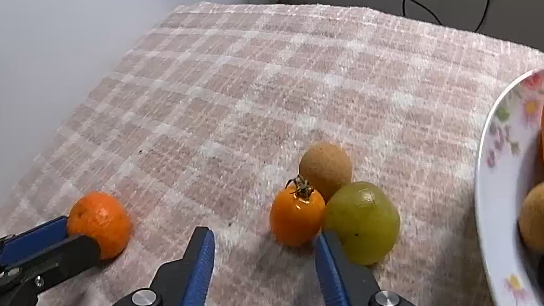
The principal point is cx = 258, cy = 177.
Locate the green grape in 3D relative to the camera. Output x, y, z in centimetres, where the axes are x right, y down, z forward.
Answer:
(3.8, 2.5, 11.7)
